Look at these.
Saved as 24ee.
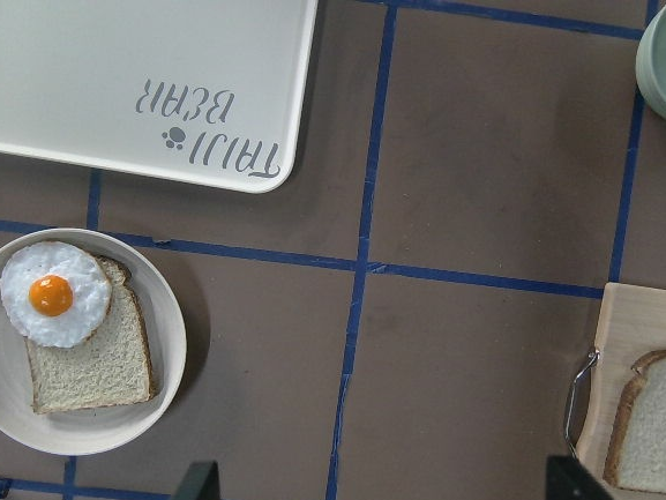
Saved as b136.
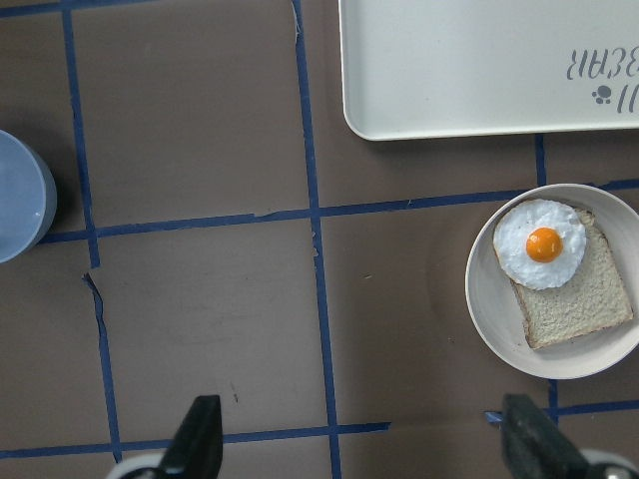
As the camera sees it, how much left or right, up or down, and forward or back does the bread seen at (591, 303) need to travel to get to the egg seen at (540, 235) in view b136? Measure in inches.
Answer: left 2.4 / up 2.7 / back 0.7
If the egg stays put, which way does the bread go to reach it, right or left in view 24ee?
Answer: left
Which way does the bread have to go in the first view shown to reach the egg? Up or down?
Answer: up
